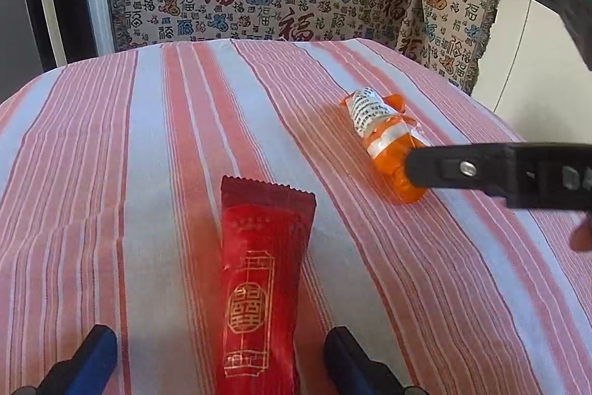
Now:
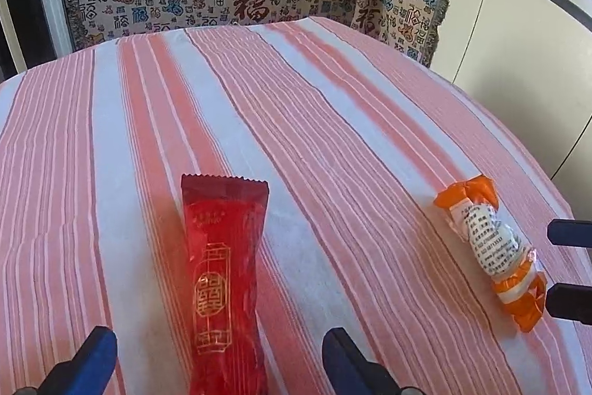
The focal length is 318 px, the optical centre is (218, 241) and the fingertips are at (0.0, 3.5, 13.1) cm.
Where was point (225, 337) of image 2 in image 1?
[261, 359]
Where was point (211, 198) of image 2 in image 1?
[255, 203]
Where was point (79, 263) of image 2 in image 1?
[98, 260]
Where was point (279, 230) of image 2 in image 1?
[324, 249]
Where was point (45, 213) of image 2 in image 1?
[69, 205]
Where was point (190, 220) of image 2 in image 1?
[229, 224]
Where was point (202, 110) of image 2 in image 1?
[246, 118]
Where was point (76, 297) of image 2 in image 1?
[90, 296]
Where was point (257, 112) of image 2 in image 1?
[303, 125]
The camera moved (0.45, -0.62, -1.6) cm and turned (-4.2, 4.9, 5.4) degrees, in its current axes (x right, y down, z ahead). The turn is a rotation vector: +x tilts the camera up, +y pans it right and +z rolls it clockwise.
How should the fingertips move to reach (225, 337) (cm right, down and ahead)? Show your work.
Match in image 1: (261, 359)
Lens distortion: too large to triangulate
Depth by eye: about 11.3 cm
Right of the camera = (x - centre x) * depth / focal length = (225 - 218) * 11.3 / 318 = 0.2 cm
Down from the camera = (y - centre y) * depth / focal length = (337 - 241) * 11.3 / 318 = 3.4 cm
Offset = (right, down, depth) - fingertips = (0.2, 3.4, 11.3) - (0.0, 3.5, 13.1) = (0.2, -0.1, -1.8) cm
Between the fingers? yes
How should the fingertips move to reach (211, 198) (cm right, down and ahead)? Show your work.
Match in image 1: (255, 203)
Lens distortion: small
Corrected for the turn = (255, 203) rotated by (4.2, -4.9, -5.4) degrees = (223, 177)
Disparity in y = 177 - 198 = -21 px
Pixels from centre = 177 - 241 = -64 px
Depth = (focal length * move down - pixels from centre * move ahead) / disparity = (318 * (-0.62) - (-64) * (-1.6)) / (-21) = (-197.16 - 102.4) / (-21) = -299.56 / (-21) = 14.3 cm
Right of the camera = (x - centre x) * depth / focal length = (211 - 218) * 14.3 / 318 = -0.3 cm
Down from the camera = (y - centre y) * depth / focal length = (198 - 241) * 14.3 / 318 = -1.9 cm
Offset = (right, down, depth) - fingertips = (-0.3, -1.9, 14.3) - (0.0, 3.5, 13.1) = (-0.3, -5.4, 1.2) cm
Between the fingers? no
